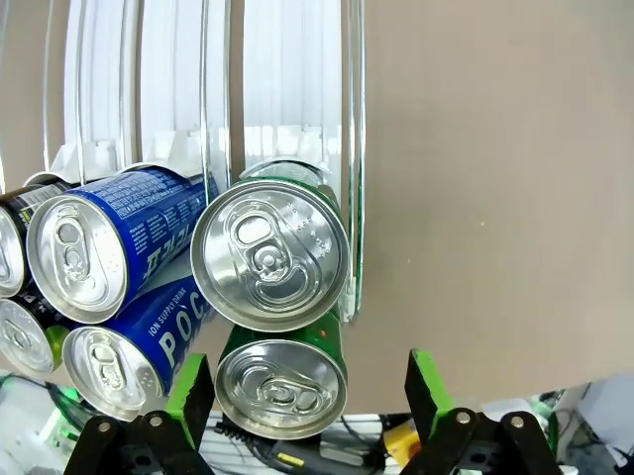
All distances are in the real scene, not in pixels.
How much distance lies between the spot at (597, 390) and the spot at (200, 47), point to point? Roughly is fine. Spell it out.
Two hundred eleven centimetres.
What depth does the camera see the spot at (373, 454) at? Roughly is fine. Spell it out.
Forty-nine centimetres.
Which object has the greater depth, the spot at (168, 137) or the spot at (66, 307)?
The spot at (168, 137).
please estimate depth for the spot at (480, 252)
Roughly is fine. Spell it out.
Twenty-six centimetres.
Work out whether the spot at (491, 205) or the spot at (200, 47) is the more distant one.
The spot at (491, 205).
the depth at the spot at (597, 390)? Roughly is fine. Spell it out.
One hundred thirty-six centimetres.
